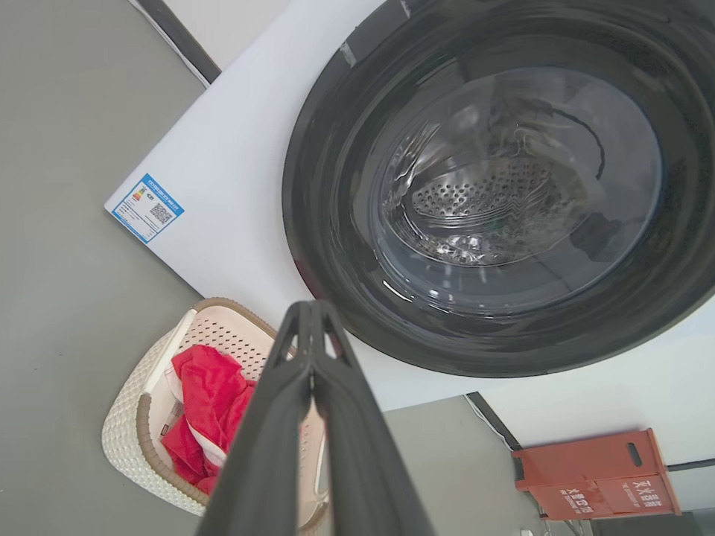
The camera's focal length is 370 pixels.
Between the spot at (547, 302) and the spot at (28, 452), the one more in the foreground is the spot at (28, 452).
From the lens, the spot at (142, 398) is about 0.343m away.
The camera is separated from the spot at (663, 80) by 0.315m.
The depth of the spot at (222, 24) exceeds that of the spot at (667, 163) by 0.454m.
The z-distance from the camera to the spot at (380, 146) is 0.400m.
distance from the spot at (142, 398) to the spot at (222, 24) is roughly 0.869m
